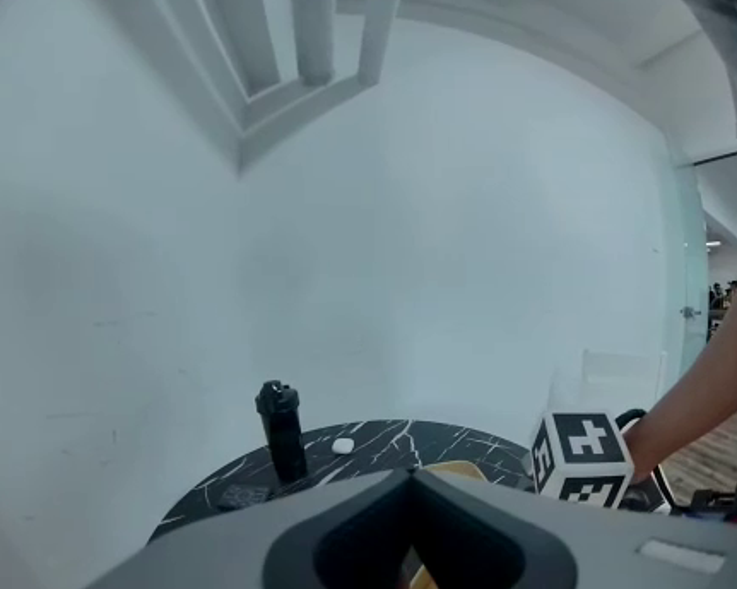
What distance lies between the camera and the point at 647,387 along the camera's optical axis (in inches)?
25.58

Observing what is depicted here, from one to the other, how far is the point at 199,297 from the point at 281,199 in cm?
48.3

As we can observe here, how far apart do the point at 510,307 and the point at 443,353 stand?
12.85 inches

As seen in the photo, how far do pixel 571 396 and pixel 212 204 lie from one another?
1.58m

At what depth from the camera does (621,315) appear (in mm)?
871

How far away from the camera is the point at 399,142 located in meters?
0.95

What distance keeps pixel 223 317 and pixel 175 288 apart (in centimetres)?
23.5

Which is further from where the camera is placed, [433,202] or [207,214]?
[433,202]

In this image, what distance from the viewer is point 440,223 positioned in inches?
36.97

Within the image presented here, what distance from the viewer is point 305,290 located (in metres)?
0.95

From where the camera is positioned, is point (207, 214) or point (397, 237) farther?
point (397, 237)

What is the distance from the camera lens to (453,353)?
36.71 inches

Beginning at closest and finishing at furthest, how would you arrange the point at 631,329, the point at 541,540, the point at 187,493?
the point at 541,540, the point at 187,493, the point at 631,329

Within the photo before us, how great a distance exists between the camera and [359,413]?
3.096 ft

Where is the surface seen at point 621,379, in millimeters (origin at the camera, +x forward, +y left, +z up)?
(725, -1045, -313)

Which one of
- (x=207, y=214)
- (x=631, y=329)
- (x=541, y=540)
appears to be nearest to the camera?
(x=541, y=540)

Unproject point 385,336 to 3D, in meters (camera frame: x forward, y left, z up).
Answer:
(0.944, -0.062, -0.154)

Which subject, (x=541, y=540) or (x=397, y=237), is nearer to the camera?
(x=541, y=540)

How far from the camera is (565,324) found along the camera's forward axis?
90.0 cm

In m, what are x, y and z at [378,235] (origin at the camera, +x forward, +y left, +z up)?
(0.948, -0.035, 0.215)

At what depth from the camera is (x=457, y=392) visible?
3.053ft

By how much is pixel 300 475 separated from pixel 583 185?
148.3 cm

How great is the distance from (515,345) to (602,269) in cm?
56.3
